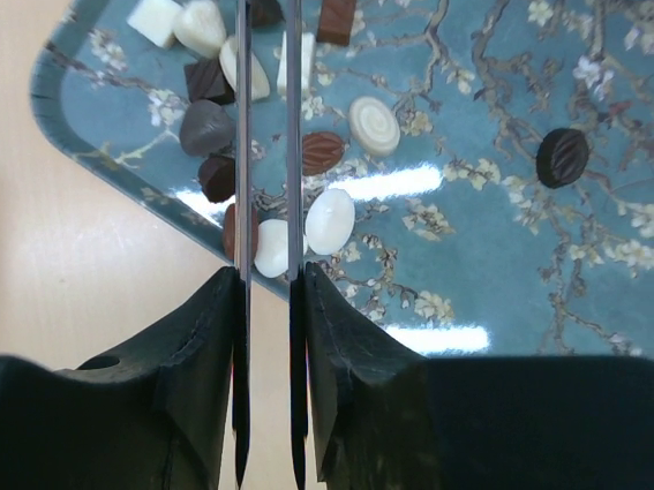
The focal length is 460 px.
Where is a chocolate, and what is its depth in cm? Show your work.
Position in the image: (563, 155)
Opposite edges: (562, 128), (562, 186)
Span in pixels = 186 − 128 = 58 px
True span ≈ 3.4 cm
Distance from the camera = focal length × true span ÷ span in pixels = 460 × 3.4 ÷ 58 = 27.0 cm
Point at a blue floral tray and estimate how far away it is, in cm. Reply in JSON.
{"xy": [498, 40], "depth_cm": 27.4}
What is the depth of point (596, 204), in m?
0.272
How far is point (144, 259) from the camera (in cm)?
29.0
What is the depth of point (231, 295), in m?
0.122
